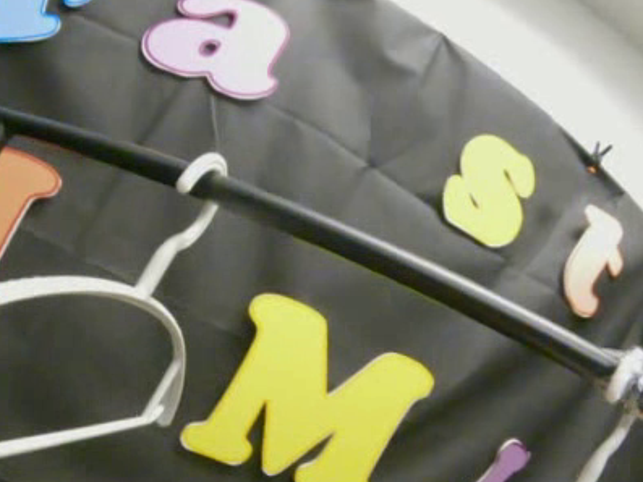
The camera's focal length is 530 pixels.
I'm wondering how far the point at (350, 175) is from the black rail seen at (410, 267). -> Approx. 569 millimeters.
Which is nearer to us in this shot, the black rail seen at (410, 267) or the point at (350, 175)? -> The black rail seen at (410, 267).
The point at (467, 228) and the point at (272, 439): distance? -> Approx. 486 millimeters.
